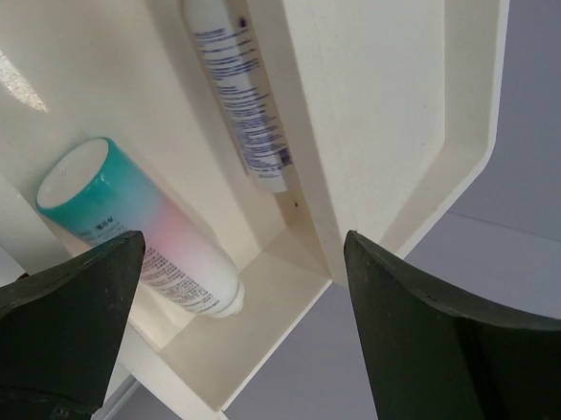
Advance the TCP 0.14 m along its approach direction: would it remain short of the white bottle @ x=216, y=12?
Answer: No
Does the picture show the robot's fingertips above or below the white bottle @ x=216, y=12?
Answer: Below
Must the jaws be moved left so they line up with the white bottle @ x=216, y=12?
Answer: Yes
